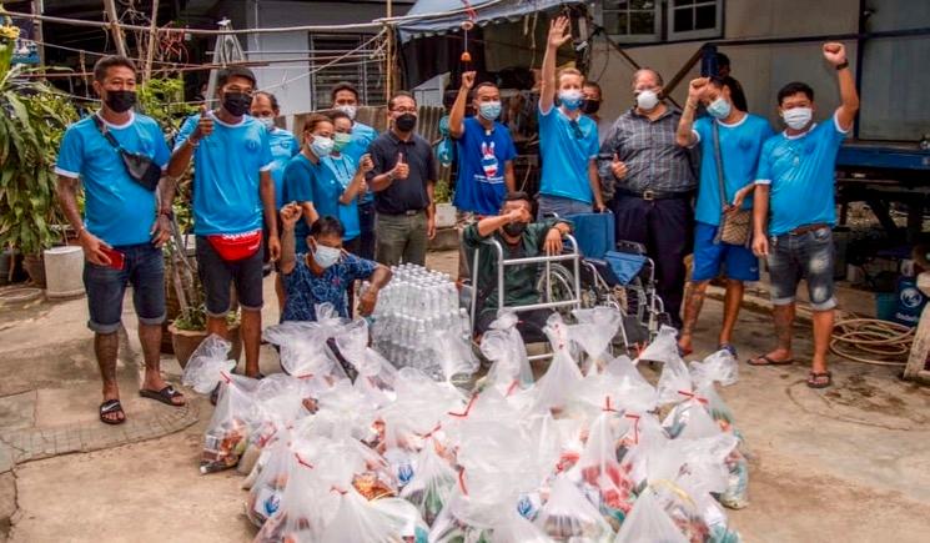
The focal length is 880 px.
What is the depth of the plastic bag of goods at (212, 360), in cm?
396.7
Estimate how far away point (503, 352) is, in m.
3.951
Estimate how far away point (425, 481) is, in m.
3.182
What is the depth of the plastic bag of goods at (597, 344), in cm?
403.1
